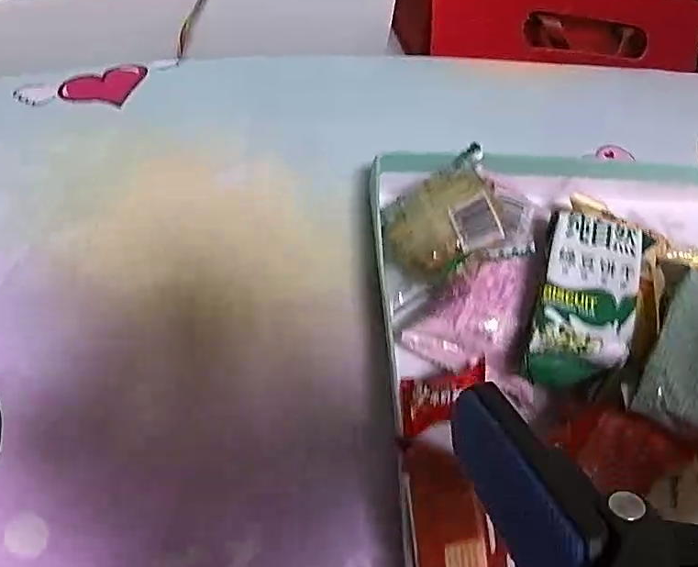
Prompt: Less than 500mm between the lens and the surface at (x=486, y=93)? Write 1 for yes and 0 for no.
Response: 1

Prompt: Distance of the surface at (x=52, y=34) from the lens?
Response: 328mm

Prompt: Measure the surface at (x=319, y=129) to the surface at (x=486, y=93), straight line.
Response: 128mm

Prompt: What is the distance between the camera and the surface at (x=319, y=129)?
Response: 317mm

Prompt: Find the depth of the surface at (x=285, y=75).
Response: 342mm

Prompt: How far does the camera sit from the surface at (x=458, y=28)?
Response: 422mm

